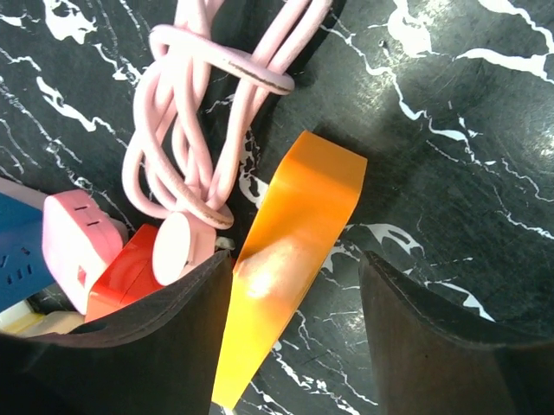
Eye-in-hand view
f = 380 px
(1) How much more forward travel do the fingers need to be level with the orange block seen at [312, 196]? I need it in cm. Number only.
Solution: 0.8
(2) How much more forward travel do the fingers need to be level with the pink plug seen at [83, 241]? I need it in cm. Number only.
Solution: 3.7
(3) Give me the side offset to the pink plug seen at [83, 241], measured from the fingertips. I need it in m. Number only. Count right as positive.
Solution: -0.115
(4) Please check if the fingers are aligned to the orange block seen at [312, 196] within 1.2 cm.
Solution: Nope
